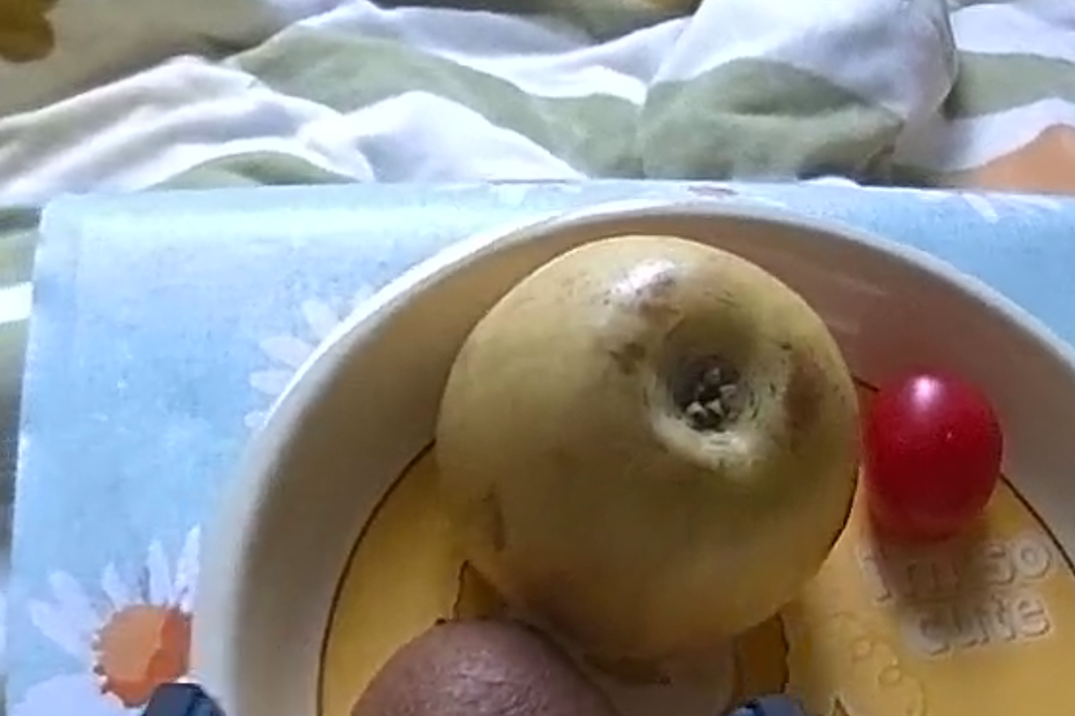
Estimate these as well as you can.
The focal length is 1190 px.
> Told to pick the object farther right in the photo, which should the robot choose: the green apple or the red tomato at pixel (933, 439)? Answer in JSON.
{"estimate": "the red tomato"}
> If you rotated the image a half turn, which side of the green apple would the red tomato at pixel (933, 439) be on, right or left? Answer in JSON.
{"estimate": "left"}
